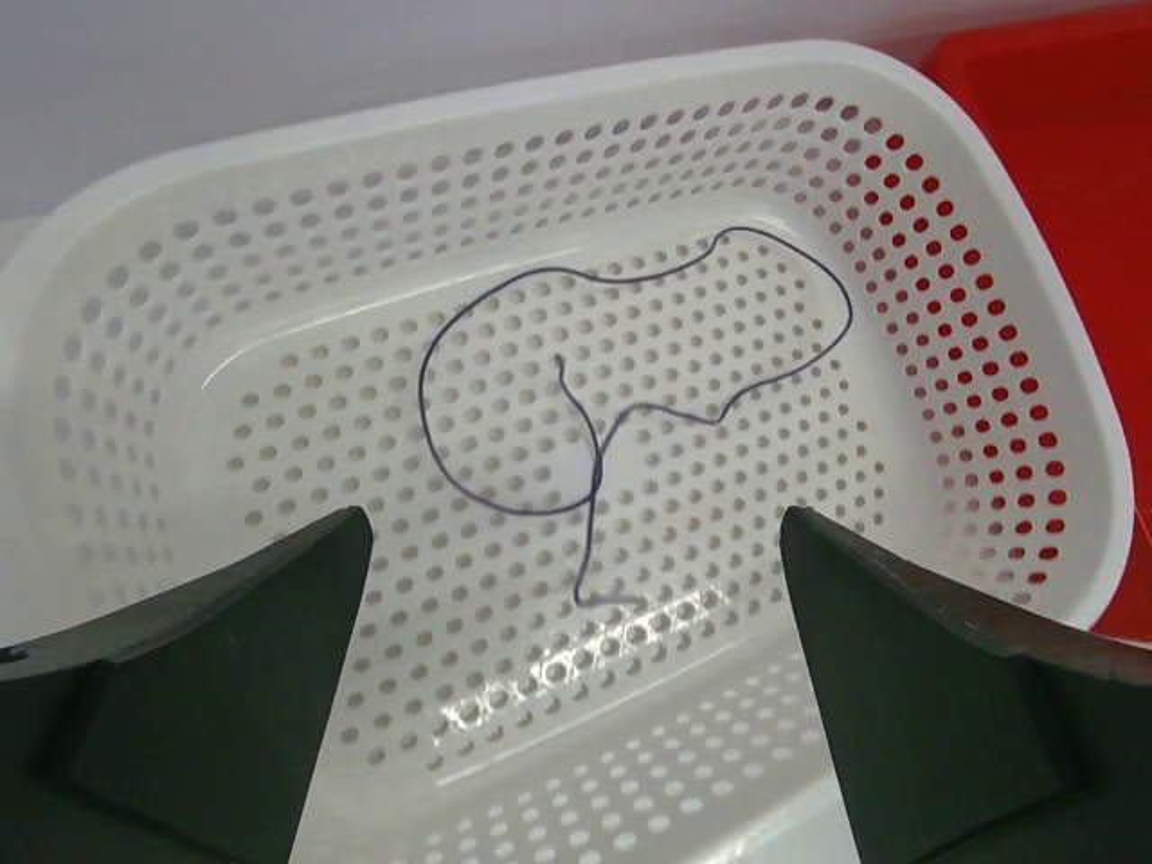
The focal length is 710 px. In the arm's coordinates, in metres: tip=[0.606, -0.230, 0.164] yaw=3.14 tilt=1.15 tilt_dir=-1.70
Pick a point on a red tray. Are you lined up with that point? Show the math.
Red tray: at (1057, 89)
Spot straight below the gripper: (487, 567)
Error right in the image ≈ 0.289 m
Error up in the image ≈ 0.251 m
Image right, in the arm's axes = (cos(yaw), sin(yaw)) = (cos(3.14), sin(3.14)) = (-1.000, 0.002)
Image up, in the arm's axes = (-sin(yaw), cos(yaw)) = (-0.002, -1.000)
Move = error right · image right + error up · image up = 0.289 · (-1.000, 0.002) + 0.251 · (-0.002, -1.000) = (-0.290, -0.250) m
Target = tip + move = (0.606, -0.230) + (-0.290, -0.250) = (0.316, -0.480) m
Length of the move = √((-0.290)² + (-0.250)²) = 0.383 m
Lined up (within 0.02 m)? 0.383 ≥ 0.02, so no
